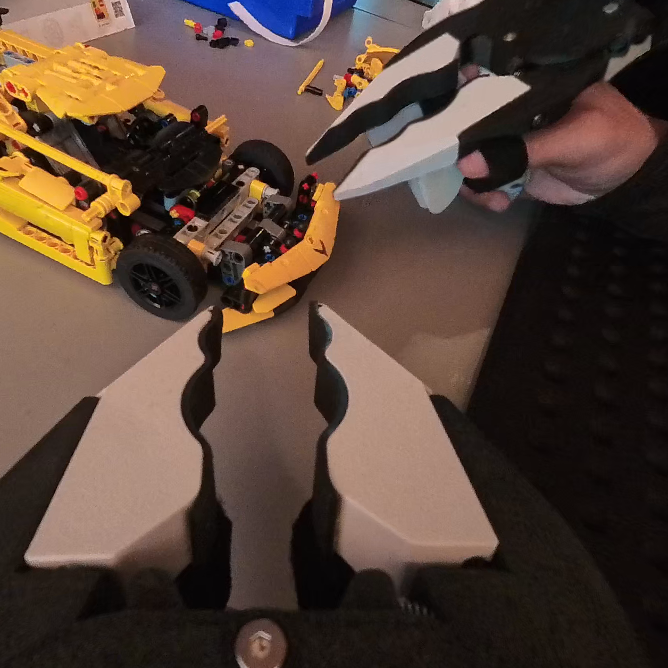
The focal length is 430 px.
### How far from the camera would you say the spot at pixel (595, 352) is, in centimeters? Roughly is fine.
It's 24 cm away.

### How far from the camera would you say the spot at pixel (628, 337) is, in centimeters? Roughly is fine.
It's 25 cm away.

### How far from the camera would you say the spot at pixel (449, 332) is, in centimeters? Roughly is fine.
It's 25 cm away.

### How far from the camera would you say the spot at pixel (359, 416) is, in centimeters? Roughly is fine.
It's 9 cm away.

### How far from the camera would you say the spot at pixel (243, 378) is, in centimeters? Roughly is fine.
It's 20 cm away.

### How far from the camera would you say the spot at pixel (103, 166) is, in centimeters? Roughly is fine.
It's 21 cm away.

